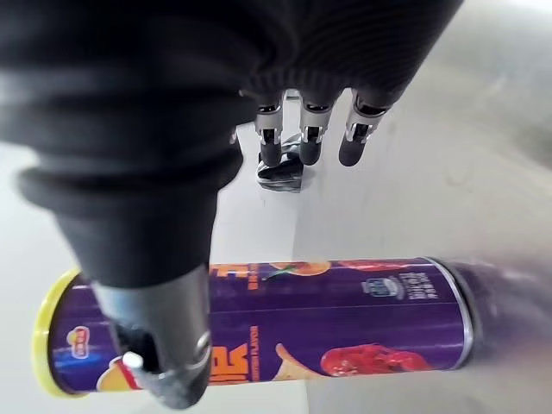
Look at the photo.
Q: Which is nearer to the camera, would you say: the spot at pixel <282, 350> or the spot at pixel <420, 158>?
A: That would be the spot at pixel <282, 350>.
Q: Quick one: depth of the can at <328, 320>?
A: Maybe 13.5 cm.
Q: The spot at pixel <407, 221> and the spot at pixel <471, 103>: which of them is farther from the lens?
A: It would be the spot at pixel <407, 221>.
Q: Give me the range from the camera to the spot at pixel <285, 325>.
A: 13.3 cm.
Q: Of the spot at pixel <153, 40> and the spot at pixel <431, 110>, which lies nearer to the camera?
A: The closer one is the spot at pixel <153, 40>.
